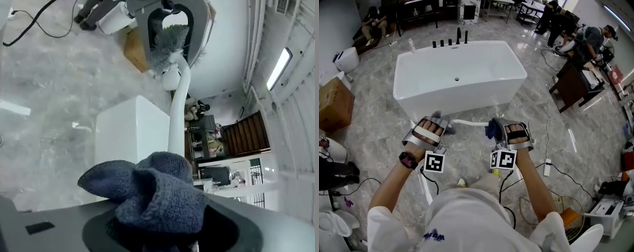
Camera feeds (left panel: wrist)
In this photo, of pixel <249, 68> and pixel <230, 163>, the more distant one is pixel <230, 163>.
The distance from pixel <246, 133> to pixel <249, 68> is 2.0 m.
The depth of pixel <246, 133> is 3.2 m.
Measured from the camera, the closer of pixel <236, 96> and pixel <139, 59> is pixel <139, 59>.
